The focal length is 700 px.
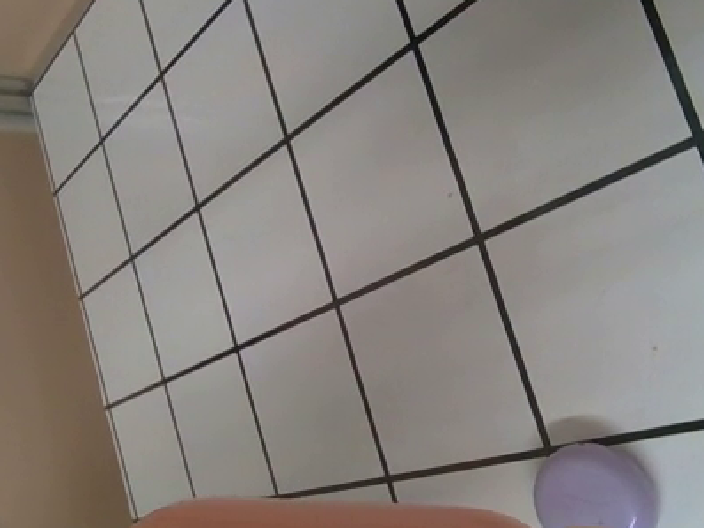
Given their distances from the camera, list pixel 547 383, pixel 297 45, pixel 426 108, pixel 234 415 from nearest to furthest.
pixel 547 383
pixel 426 108
pixel 297 45
pixel 234 415

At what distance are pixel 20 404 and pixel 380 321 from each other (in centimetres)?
40.3

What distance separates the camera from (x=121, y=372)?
570 millimetres

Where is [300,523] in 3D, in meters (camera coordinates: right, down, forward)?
(-0.006, 0.031, 0.082)

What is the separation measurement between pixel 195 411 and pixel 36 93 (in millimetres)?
351

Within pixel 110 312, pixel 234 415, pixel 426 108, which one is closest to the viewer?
pixel 426 108

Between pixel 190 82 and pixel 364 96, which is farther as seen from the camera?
pixel 190 82

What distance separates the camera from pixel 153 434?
541 mm

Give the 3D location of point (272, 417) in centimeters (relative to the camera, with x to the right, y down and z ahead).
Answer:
(-5.1, 9.7, 43.8)

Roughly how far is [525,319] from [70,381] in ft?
1.54

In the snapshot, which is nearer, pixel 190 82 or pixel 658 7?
pixel 658 7

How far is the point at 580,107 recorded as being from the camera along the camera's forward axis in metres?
0.29

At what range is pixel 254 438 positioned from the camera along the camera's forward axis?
1.484ft

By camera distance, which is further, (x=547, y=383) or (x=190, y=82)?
(x=190, y=82)

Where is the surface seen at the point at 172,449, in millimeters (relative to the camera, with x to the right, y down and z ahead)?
(-137, 142, 521)

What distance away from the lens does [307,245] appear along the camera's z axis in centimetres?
40.6

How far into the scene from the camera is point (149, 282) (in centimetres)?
52.8

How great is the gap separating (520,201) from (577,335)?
0.207 feet

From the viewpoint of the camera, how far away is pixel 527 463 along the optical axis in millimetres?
314

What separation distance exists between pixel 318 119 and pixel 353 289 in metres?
0.10

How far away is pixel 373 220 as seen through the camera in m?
0.37

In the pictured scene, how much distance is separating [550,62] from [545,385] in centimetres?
13.6

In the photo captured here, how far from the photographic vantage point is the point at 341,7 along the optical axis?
0.38 m
